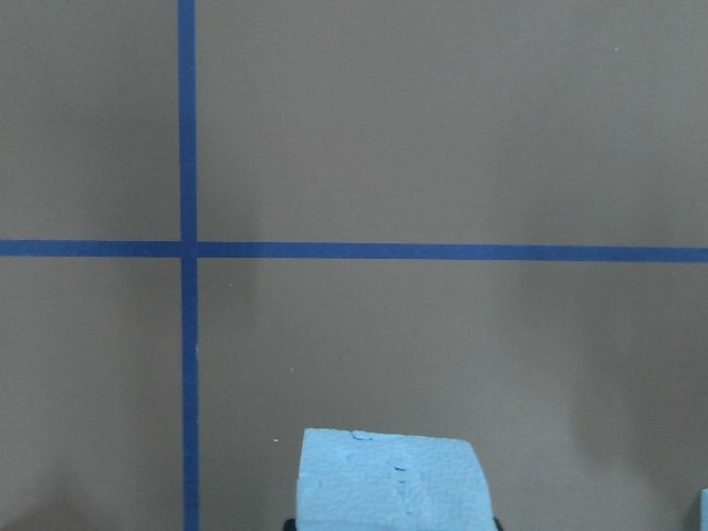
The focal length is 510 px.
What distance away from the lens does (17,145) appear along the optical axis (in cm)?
30.3

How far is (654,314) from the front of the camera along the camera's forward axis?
1.134ft

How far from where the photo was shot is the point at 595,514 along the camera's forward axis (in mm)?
358

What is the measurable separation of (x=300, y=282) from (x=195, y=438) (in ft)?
0.40

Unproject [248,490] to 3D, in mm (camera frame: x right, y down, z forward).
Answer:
(-69, 146, 336)

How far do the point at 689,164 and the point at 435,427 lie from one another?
24.1 cm

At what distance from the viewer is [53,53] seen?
299mm

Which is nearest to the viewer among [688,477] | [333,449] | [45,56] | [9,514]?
[333,449]

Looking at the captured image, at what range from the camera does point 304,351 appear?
32.9 cm

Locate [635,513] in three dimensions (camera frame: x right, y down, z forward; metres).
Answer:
(0.199, 0.174, 0.361)

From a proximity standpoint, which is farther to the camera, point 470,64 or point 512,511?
point 512,511

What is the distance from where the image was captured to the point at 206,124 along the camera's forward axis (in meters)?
0.31

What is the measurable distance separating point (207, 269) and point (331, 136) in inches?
4.43

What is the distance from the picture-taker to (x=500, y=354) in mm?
340

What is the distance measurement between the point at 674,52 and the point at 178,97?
1.025 ft

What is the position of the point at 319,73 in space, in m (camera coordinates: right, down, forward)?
(-0.021, -0.118, 0.312)

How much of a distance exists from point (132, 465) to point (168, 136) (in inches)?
8.20

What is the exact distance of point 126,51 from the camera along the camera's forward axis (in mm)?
302

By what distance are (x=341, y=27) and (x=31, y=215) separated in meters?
0.22

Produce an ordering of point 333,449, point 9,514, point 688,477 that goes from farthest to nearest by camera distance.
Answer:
1. point 688,477
2. point 9,514
3. point 333,449

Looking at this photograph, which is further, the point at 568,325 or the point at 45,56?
the point at 568,325

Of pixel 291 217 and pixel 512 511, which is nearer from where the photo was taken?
pixel 291 217

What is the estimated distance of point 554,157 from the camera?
0.33m
